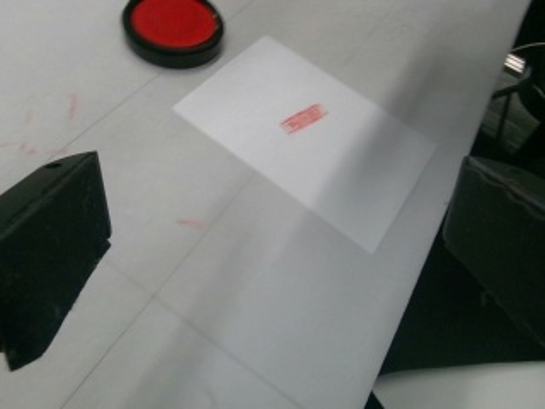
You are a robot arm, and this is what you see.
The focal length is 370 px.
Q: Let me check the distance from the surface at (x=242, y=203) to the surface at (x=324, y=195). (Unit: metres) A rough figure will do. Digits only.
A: 0.05
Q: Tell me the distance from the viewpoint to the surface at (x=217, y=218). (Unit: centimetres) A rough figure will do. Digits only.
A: 20
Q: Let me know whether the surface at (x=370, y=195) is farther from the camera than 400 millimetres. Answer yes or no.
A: No
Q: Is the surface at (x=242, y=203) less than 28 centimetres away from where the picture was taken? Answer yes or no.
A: Yes
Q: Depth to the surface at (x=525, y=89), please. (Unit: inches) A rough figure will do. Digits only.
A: 30
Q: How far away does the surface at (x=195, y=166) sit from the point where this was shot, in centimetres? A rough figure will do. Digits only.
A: 21
